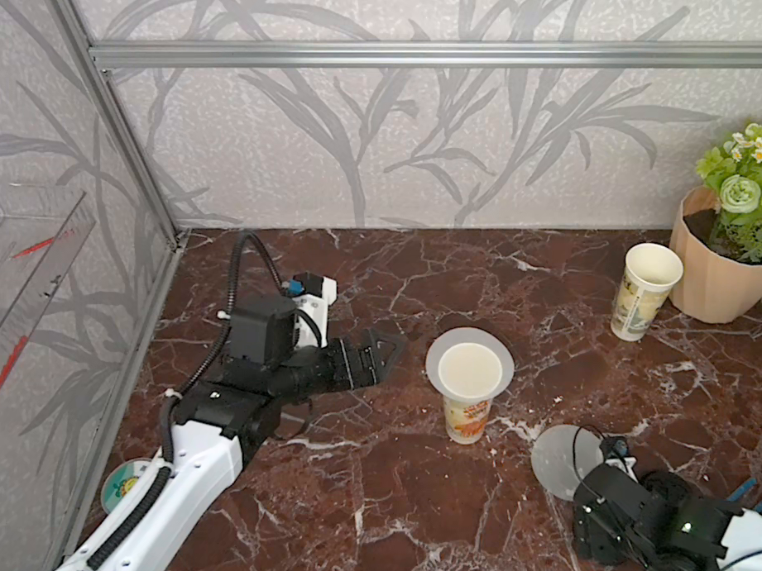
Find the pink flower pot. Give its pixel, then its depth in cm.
(708, 283), 99.3 cm
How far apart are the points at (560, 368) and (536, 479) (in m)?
0.204
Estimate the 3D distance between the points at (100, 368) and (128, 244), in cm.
23.6
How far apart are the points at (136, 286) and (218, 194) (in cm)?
23.4
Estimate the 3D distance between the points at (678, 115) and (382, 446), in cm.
76.2
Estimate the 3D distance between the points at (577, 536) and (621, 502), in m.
0.155
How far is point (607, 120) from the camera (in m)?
1.086
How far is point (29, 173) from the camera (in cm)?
85.5
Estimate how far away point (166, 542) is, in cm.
48.1
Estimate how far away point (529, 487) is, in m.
0.899
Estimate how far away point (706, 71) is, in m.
1.011
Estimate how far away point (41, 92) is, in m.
0.882
